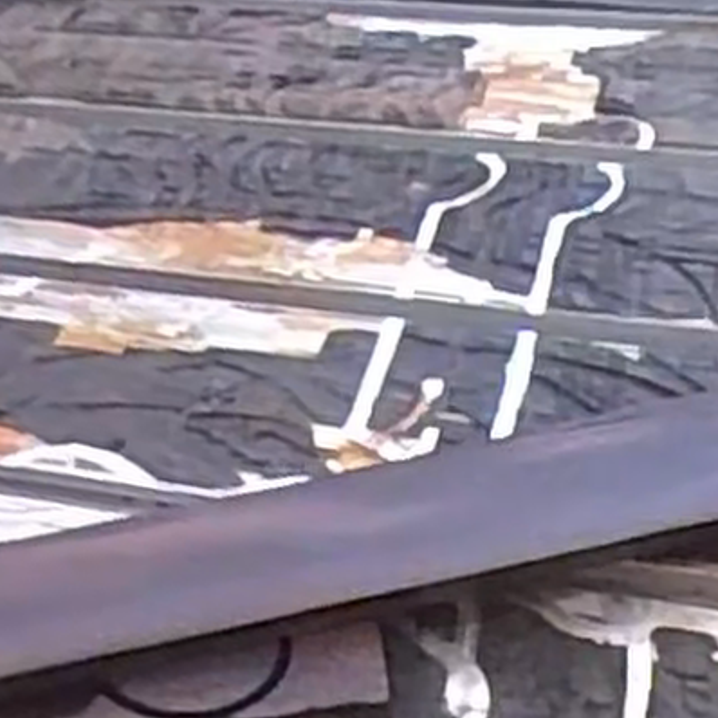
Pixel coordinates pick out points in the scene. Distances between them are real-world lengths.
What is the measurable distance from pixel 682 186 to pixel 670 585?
18.0 centimetres

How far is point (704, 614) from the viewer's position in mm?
380

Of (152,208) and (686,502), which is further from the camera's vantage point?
(152,208)

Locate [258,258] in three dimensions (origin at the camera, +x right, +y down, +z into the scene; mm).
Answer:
(-37, -37, 518)

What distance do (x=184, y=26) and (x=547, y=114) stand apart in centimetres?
19.0

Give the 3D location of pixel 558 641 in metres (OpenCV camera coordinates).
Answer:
(0.053, 0.075, 0.379)

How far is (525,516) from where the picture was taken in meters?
0.387

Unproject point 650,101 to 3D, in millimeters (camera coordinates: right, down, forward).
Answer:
(117, -104, 565)

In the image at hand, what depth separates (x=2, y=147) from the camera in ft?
1.942

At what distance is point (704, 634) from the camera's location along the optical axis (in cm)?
37.5

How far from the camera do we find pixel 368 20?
2.099 ft

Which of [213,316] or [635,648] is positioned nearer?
[635,648]

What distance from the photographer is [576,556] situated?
14.96 inches

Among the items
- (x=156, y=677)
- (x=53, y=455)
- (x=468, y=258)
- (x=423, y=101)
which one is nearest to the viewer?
(x=156, y=677)

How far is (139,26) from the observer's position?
0.656m

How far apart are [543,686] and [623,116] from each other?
0.267 meters

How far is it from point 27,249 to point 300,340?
12.6cm

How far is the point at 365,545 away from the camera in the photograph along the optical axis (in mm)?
390

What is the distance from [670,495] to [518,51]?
276mm

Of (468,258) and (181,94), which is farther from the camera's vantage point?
(181,94)

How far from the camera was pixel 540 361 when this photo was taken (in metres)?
0.462

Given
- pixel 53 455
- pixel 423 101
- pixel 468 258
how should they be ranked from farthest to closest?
pixel 423 101, pixel 468 258, pixel 53 455

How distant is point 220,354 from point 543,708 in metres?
0.174
